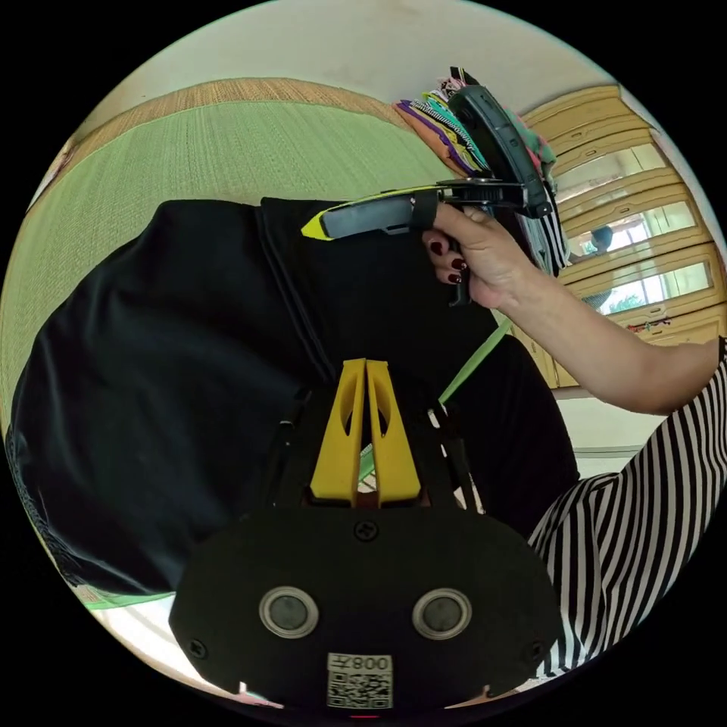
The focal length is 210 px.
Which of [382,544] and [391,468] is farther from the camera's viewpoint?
[391,468]

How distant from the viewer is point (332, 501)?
0.201ft

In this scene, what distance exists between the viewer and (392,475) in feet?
0.22

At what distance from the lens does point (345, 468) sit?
0.07m

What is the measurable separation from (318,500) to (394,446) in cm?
3.3

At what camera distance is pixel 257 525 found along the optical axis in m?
0.05

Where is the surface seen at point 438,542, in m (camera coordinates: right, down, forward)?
(0.019, 0.045, 0.044)

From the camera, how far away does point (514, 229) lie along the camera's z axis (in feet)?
1.81

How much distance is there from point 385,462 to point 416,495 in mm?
16

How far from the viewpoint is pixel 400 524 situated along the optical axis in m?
0.05

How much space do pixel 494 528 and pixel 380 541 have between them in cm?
3.3

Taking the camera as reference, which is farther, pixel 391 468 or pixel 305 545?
pixel 391 468

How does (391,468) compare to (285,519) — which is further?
(391,468)

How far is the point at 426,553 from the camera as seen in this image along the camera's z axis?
0.137ft

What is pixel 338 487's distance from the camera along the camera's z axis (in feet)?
0.21

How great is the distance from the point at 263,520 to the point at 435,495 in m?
0.05

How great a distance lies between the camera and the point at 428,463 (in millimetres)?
70

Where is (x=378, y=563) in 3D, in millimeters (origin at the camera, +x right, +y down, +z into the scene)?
(3, 48, 40)

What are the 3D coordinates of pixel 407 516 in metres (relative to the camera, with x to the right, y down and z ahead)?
(0.011, 0.040, 0.050)
